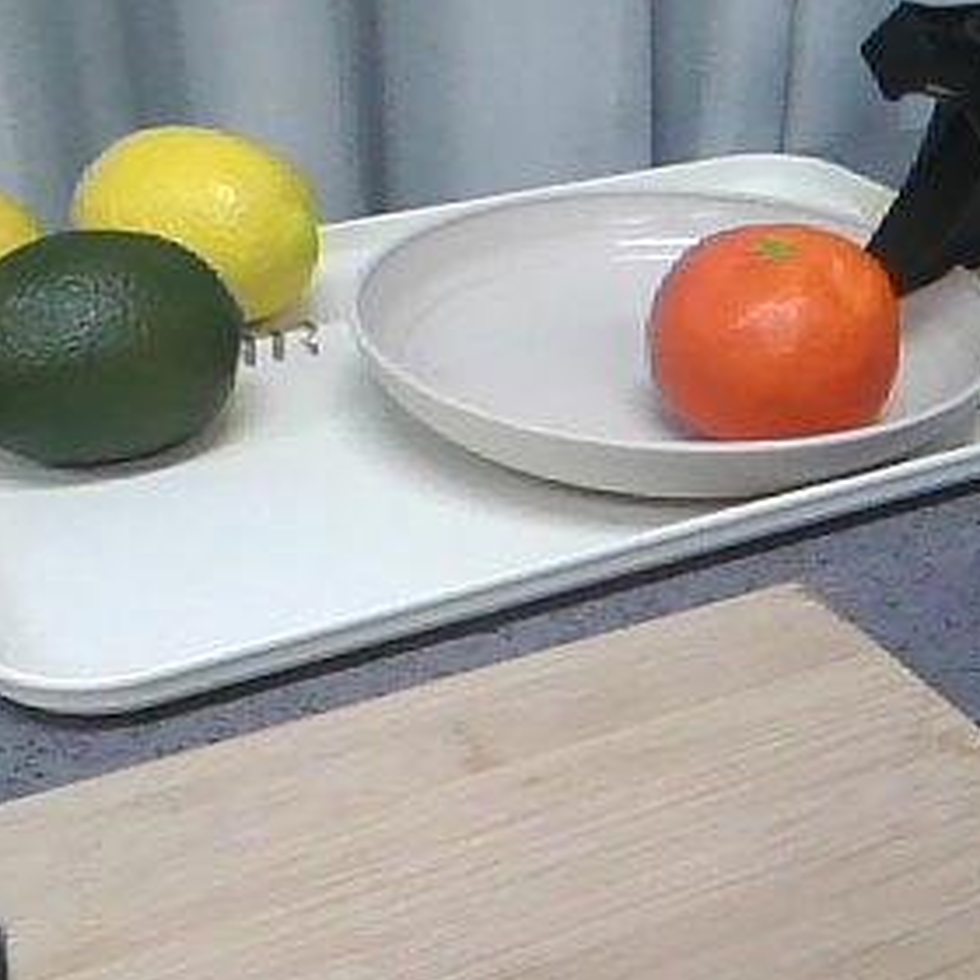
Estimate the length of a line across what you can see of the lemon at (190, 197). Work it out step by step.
Physical size ≈ 7.7 cm
Opposite edges: (106, 148), (314, 269)
Size in pixels = √((314 − 106)² + (269 − 148)²) = 241 px
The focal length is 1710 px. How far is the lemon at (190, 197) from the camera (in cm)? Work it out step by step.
Depth = focal length × physical size / size in pixels = 1710 × 7.7 / 241 = 54.6 cm
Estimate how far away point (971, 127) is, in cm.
51.8
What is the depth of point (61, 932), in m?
0.311
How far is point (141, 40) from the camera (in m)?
0.653
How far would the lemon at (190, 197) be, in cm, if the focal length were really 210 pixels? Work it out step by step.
Depth = focal length × physical size / size in pixels = 210 × 7.7 / 241 = 6.7 cm
